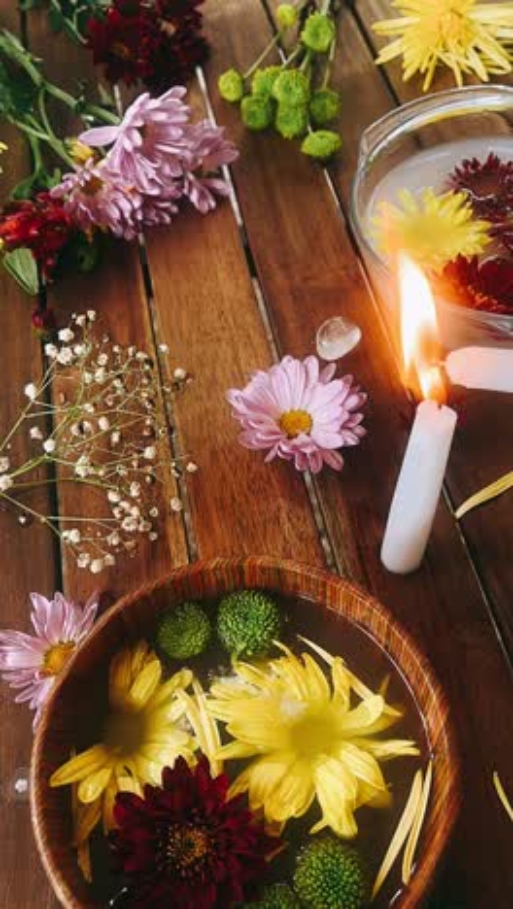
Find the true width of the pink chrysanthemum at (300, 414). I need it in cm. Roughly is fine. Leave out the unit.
6

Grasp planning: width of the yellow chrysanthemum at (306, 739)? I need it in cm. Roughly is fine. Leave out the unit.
8

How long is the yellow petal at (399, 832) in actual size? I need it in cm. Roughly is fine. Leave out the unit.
5

